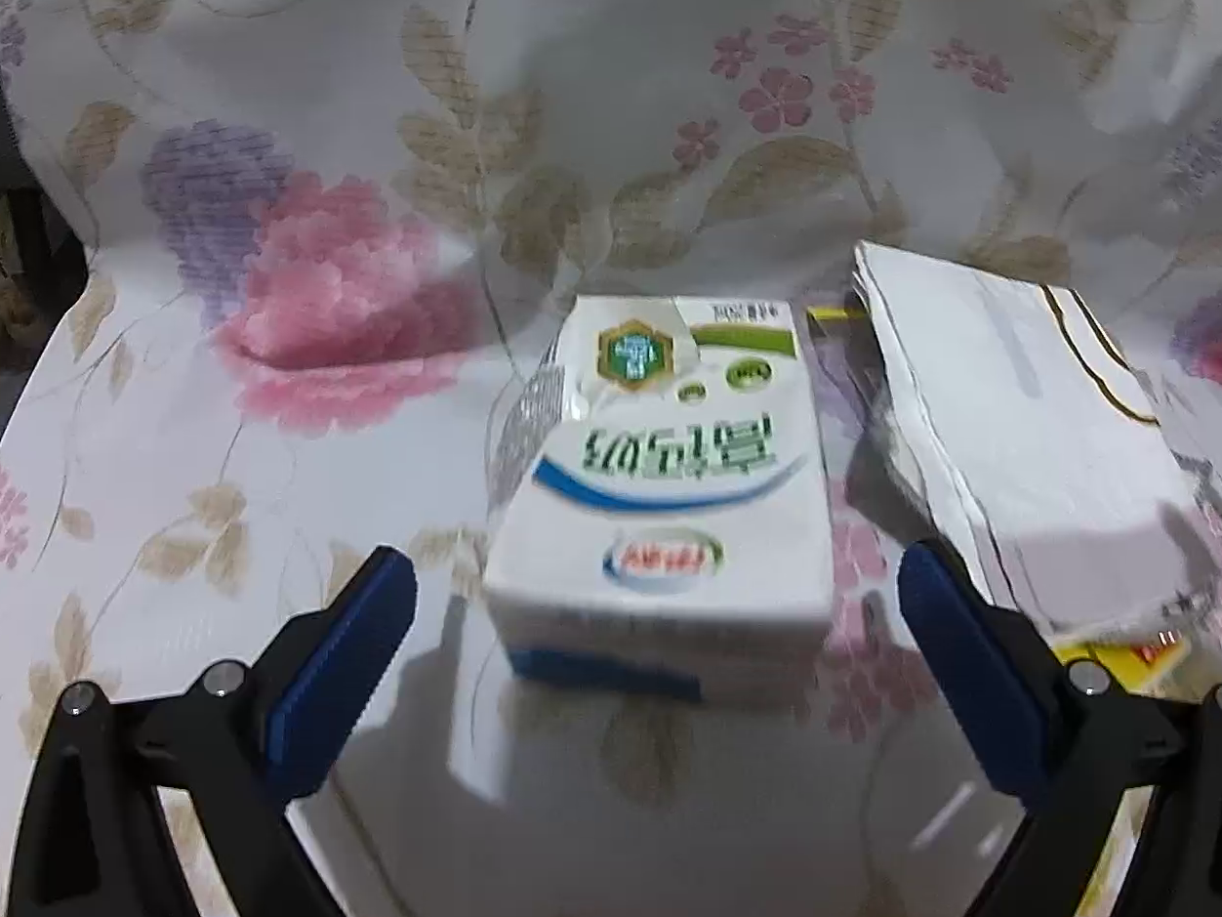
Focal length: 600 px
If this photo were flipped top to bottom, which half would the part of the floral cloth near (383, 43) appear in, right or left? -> Left.
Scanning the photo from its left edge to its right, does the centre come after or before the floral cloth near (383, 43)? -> After.
